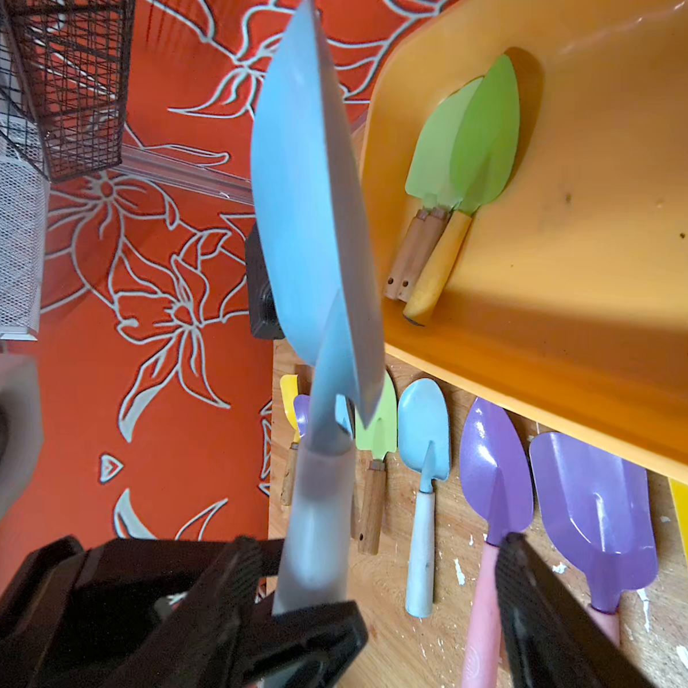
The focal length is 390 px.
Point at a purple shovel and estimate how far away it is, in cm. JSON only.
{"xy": [594, 495], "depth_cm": 24.5}
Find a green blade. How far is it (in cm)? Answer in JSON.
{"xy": [484, 151], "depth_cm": 32.7}
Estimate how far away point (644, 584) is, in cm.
22.2
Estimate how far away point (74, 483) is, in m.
0.608
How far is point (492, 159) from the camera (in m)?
0.321
